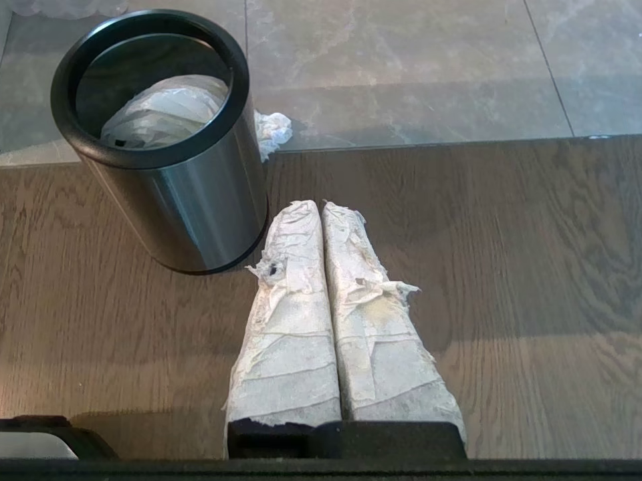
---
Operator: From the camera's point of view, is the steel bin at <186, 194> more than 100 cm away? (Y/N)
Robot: N
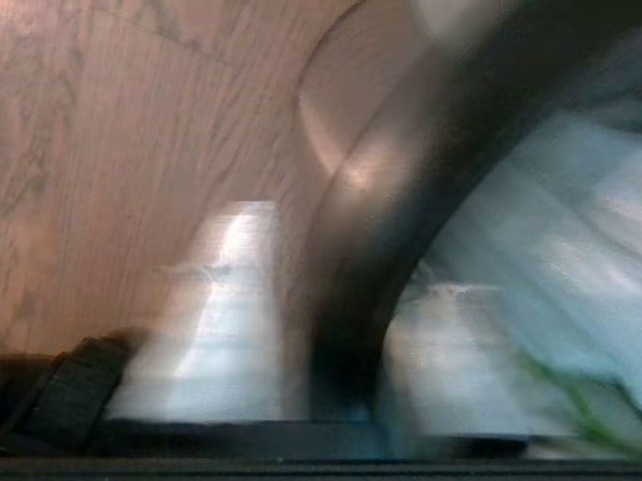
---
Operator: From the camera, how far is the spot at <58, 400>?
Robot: 37.5 cm
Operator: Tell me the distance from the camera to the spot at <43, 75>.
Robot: 37.9 cm
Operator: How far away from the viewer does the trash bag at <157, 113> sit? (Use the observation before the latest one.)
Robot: 46.4 cm
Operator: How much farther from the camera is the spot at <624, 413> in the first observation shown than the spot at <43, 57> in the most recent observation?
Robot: 32.8 cm
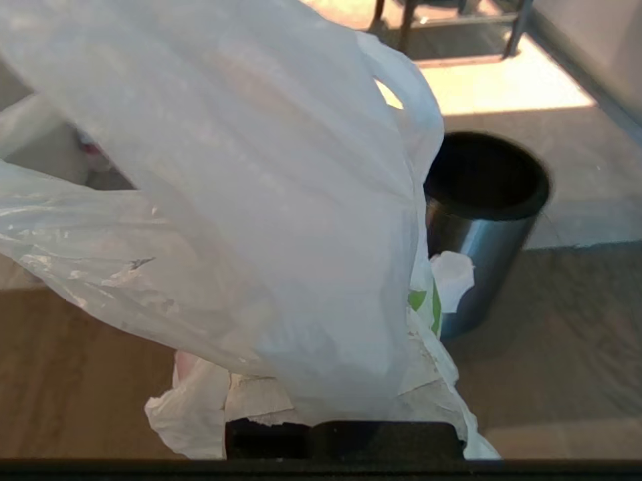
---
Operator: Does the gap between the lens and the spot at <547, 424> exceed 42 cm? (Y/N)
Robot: Y
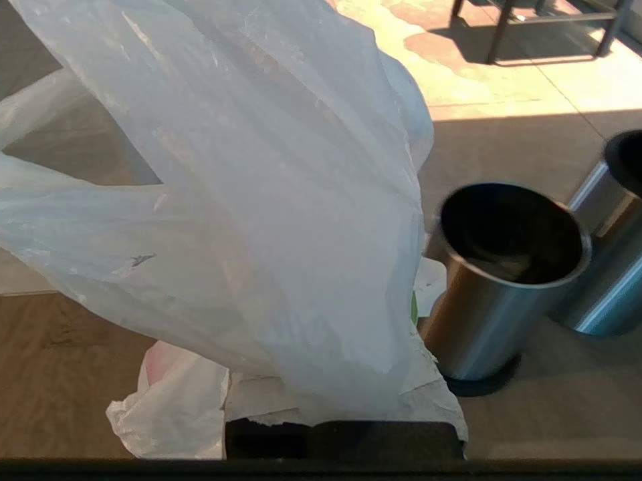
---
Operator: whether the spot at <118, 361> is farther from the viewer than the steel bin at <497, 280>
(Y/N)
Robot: Y
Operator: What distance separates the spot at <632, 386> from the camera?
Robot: 80.2 cm
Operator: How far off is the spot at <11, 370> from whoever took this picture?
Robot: 75.4 cm
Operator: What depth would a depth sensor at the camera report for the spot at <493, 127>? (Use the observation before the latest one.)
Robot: 131.2 cm
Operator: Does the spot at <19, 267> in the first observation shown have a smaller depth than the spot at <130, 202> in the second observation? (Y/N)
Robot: N
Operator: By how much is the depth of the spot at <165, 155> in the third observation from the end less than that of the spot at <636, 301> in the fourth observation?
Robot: 38.1 cm
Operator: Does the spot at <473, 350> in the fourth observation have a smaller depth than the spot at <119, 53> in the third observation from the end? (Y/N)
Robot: N
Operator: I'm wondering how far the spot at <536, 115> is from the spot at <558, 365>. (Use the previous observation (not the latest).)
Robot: 84.7 cm
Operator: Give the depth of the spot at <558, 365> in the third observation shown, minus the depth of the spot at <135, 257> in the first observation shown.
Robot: 11.5 cm
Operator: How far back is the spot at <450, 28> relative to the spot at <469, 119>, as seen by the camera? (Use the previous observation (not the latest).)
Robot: 44.2 cm
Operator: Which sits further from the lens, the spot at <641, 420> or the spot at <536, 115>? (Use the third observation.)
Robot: the spot at <536, 115>
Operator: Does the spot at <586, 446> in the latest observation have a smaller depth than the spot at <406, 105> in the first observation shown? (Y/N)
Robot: Y
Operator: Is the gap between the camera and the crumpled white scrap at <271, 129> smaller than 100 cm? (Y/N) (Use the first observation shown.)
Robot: Y
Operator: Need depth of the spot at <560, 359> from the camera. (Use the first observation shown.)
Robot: 71.6 cm
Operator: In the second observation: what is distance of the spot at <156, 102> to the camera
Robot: 38.9 cm
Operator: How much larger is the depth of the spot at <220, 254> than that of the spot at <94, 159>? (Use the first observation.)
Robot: 23.1 cm
